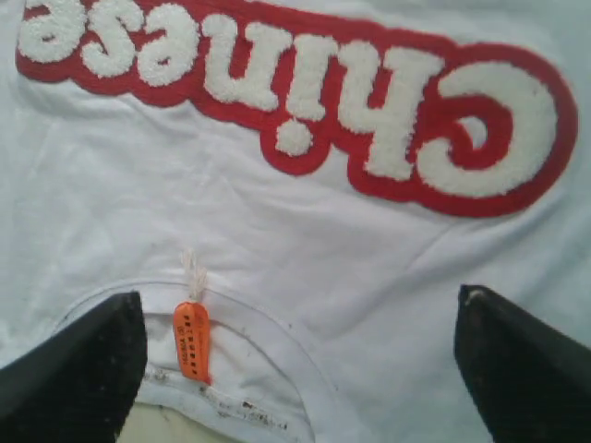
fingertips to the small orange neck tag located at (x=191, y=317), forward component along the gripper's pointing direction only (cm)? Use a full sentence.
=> Depth-wise, along the approach, the small orange neck tag located at (x=191, y=317) lies in front of the fingers by 11.0 centimetres.
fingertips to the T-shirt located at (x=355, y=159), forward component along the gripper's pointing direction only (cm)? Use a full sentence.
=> Depth-wise, along the approach, the T-shirt located at (x=355, y=159) lies in front of the fingers by 13.1 centimetres.
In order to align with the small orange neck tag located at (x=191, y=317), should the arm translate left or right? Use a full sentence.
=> Relative to the end effector, the small orange neck tag located at (x=191, y=317) falls on the left.
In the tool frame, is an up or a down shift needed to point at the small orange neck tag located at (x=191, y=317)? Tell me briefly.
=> The gripper should go down.
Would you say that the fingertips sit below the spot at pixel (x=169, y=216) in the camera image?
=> Yes.
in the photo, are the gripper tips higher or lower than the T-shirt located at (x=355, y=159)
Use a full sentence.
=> In the photo, the gripper tips appear lower than the T-shirt located at (x=355, y=159).
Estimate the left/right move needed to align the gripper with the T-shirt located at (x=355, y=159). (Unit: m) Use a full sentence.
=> Seen from the wrist camera, the T-shirt located at (x=355, y=159) is offset from the fingertips by 0.031 metres to the right.
